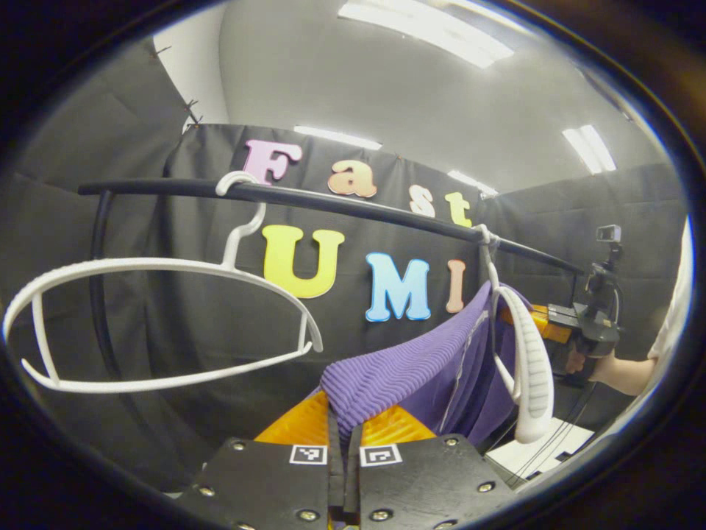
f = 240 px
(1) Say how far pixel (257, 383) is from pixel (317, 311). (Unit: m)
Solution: Roughly 0.434m
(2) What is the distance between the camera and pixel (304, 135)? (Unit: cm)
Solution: Roughly 101.6cm
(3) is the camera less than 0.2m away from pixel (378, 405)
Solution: Yes
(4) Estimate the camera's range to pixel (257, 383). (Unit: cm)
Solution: Roughly 79.1cm
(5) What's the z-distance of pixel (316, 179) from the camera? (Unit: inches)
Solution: Roughly 40.6in
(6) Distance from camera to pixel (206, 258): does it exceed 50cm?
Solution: Yes
